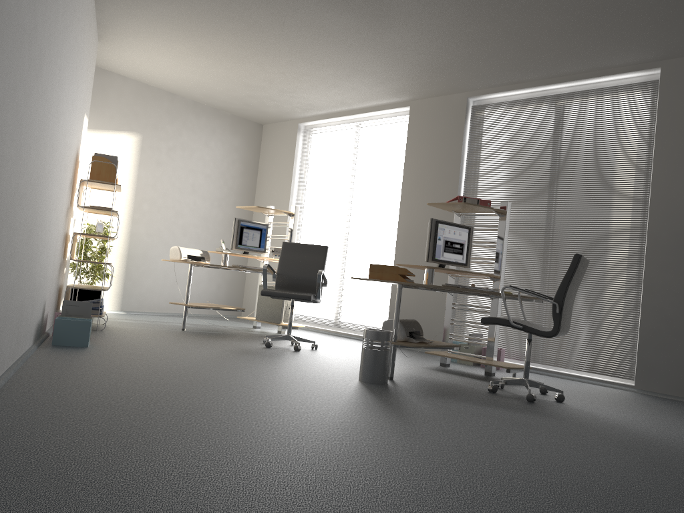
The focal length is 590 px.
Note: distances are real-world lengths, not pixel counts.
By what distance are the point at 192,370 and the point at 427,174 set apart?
4.06m

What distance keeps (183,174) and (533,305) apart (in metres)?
4.94

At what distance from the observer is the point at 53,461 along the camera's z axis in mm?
1900

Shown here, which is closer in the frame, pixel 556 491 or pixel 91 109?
pixel 556 491

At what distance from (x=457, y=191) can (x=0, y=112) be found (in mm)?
5141

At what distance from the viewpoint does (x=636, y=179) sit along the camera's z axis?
5473 millimetres

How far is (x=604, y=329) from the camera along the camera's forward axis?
5.53 metres

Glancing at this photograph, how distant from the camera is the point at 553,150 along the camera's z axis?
238 inches

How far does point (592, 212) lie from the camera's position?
5.71 m

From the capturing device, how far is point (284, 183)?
868 cm

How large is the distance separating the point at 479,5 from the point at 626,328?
3123 millimetres

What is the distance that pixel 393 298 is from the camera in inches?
280

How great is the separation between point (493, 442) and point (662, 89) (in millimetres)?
4105

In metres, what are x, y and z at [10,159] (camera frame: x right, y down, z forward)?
(-1.42, -0.41, 2.54)

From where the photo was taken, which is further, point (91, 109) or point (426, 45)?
point (91, 109)

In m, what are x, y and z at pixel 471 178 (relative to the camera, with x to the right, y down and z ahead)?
(1.45, -0.87, 6.65)

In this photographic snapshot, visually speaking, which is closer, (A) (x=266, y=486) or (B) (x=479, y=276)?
(A) (x=266, y=486)

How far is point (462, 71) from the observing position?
6126 mm

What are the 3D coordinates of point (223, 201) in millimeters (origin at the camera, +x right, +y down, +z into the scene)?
(-1738, -808, 8682)

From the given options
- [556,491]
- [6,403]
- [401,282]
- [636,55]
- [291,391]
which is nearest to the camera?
[556,491]

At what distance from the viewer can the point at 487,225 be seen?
5.44m

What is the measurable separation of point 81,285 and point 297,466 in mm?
4446

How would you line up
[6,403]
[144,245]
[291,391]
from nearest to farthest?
[6,403] → [291,391] → [144,245]
